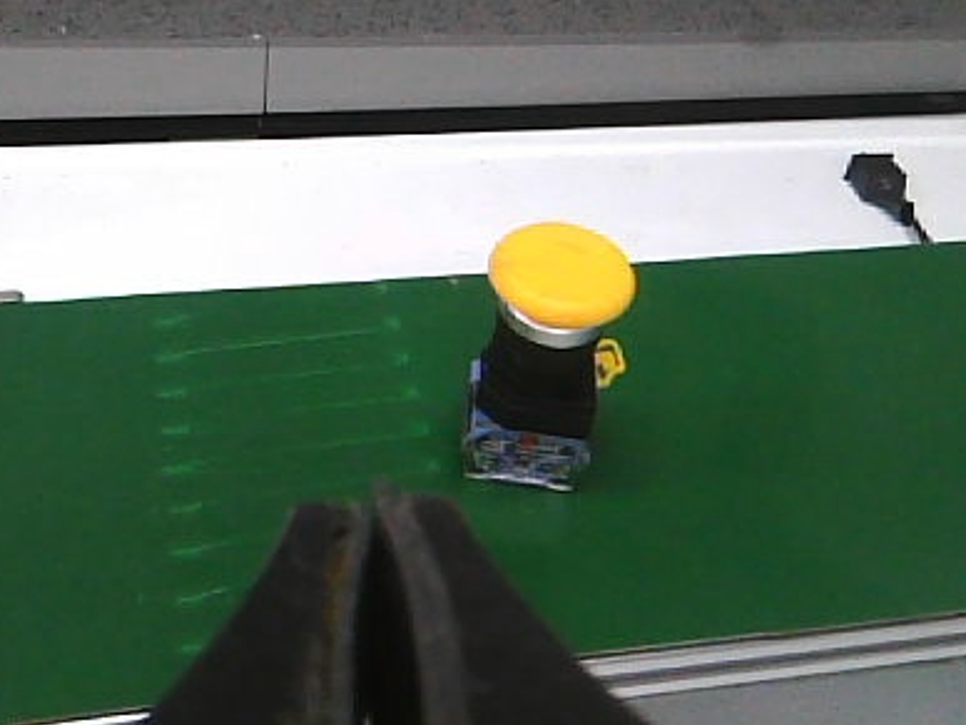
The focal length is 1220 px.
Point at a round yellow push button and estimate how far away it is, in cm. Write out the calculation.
Location: (556, 272)
Opposite edges: (491, 275), (633, 275)
Size in pixels = 633 − 491 = 142 px
Actual size ≈ 3.7 cm
Distance from the camera = focal length × actual size ÷ size in pixels = 1220 × 3.7 ÷ 142 = 31.8 cm
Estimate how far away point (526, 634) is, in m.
0.09
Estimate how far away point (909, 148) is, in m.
0.62
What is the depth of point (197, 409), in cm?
37.0
